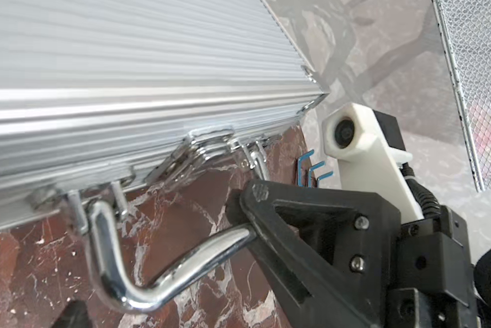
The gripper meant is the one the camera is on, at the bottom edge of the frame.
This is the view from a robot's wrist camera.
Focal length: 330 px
> Measure how far the silver case at x=38, y=24 is from the gripper's fingertips. (in inches) Round it.
Roughly 3 inches
